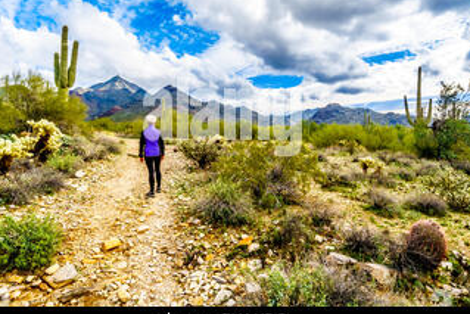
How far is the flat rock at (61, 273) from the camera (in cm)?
266.0
